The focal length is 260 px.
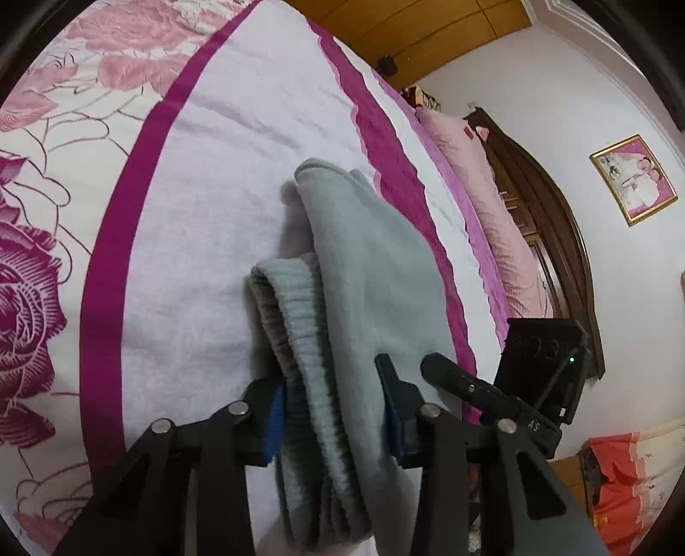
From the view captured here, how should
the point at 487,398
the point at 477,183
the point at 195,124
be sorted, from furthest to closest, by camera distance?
the point at 477,183 > the point at 487,398 > the point at 195,124

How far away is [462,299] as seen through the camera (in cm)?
36.9

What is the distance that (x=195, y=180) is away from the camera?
0.337 ft

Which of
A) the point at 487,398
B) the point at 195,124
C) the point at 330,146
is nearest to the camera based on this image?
the point at 195,124

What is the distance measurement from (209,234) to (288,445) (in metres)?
0.093

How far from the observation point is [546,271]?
1.135 metres

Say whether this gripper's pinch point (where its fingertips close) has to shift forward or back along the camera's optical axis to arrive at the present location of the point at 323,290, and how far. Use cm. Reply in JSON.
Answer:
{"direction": "back", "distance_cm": 2.3}

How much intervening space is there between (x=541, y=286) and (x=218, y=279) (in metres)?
1.330

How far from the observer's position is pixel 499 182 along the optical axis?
135.7 centimetres

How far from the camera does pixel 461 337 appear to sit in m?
0.309

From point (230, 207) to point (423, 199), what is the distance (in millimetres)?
371

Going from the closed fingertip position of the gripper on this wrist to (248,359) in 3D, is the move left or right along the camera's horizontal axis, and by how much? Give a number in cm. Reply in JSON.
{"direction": "left", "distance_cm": 3.2}

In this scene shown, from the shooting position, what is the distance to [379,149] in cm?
32.8

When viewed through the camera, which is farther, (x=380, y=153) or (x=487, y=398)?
(x=380, y=153)

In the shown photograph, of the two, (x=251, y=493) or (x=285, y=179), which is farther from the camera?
(x=285, y=179)

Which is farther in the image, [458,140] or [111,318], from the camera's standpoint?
[458,140]

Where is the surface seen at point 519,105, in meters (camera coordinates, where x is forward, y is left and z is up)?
(1.286, -1.522, 1.510)

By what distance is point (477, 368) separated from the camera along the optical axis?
1.103 ft

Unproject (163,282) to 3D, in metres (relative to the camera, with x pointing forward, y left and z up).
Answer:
(0.080, 0.060, 0.003)

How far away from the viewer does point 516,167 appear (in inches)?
51.79

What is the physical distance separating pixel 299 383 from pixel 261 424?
3.0 cm

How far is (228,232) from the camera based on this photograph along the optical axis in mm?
109

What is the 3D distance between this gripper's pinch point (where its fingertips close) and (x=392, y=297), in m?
0.048

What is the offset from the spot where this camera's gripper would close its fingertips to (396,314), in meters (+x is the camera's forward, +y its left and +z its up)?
(0.012, -0.037, 0.022)

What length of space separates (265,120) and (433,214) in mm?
345

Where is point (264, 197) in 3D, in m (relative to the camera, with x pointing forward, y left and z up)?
(0.133, 0.036, 0.051)

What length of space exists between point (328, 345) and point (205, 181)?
95mm
